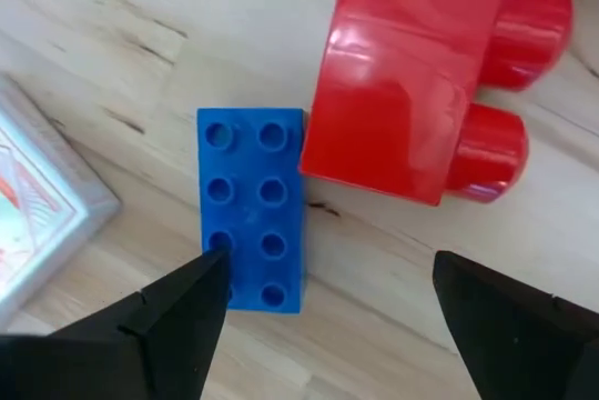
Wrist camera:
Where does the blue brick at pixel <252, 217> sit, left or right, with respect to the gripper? left
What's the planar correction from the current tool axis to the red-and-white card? 11.0cm to the left; 0.7cm up
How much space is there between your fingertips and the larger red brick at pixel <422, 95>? 5.3cm
